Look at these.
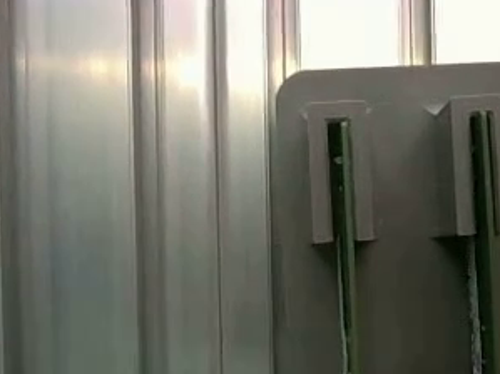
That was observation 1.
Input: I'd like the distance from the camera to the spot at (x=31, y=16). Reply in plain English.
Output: About 20.9 centimetres from the camera.
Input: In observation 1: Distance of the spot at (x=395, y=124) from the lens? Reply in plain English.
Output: It's roughly 18.7 centimetres from the lens.
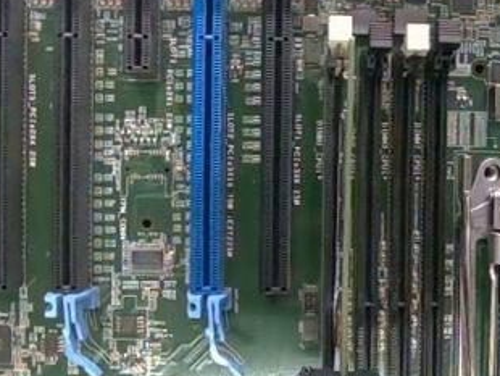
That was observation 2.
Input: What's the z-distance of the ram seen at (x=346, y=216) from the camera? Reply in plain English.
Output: That's 18.7 centimetres.
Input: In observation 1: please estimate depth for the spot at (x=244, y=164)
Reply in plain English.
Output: It's 19.8 centimetres away.
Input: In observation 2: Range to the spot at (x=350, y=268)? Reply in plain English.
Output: Somewhere near 19.2 centimetres.
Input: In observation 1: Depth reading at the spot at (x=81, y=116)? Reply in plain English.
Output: Approximately 20.5 centimetres.
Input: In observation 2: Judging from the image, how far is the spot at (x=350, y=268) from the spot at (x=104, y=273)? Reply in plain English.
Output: My estimate is 7.6 centimetres.
